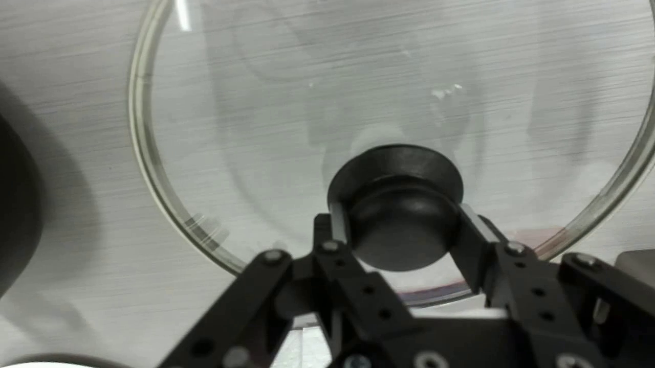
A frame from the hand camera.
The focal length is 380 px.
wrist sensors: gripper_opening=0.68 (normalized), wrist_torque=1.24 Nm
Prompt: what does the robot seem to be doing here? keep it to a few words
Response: Gripping a lid by its knob

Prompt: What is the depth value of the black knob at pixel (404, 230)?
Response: Approx. 15.8 centimeters.

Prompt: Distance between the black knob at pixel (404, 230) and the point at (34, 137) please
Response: Approx. 27.2 centimeters.

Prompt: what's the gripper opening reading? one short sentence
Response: The gripper opening reads 0.68 (normalized).

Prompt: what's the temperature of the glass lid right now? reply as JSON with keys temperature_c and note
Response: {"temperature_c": null, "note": "can't tell the temperature from a photo"}

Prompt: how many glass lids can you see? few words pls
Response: Just one

